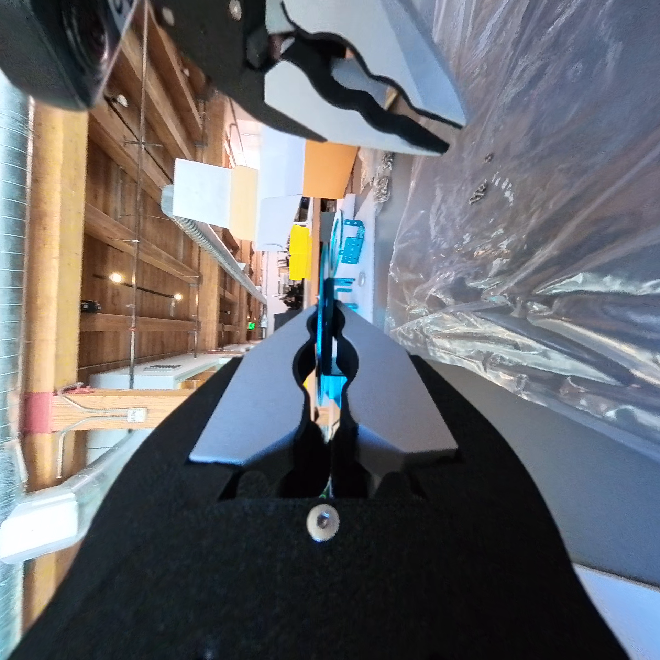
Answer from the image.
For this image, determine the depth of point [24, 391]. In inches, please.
88.7 in

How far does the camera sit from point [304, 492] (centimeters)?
8.7 cm

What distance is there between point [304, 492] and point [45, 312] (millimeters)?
3230 mm

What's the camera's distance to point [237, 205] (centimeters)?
124.5 cm

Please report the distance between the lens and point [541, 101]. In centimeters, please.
11.5 cm

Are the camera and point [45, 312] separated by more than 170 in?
No

